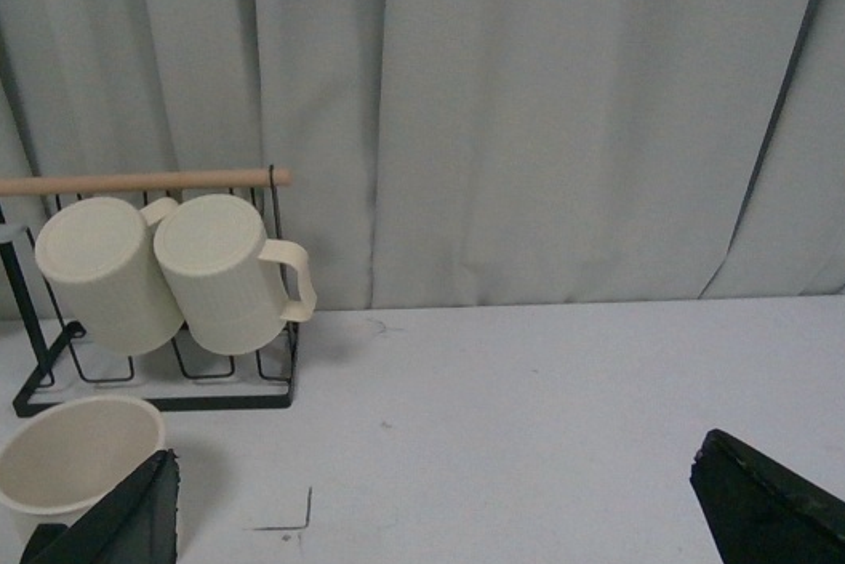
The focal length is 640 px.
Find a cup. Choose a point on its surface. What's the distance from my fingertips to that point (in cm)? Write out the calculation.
Where the fingertips would meet: at (407, 454), depth ≈ 10.0 cm
Cup: at (216, 253), depth ≈ 41.7 cm
Ahead = object depth - fingertip depth = 41.7 - 10.0 = 31.7 cm
Right of the fingertips ≈ -10.0 cm
Down from the fingertips ≈ -6.0 cm
Straight-line distance = √(ahead² + right² + down²) = √(31.7² + (-10.0)² + (-6.0)²) = 33.8 cm
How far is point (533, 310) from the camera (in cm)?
63.6
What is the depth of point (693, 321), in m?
0.611
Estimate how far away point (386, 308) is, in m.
0.639
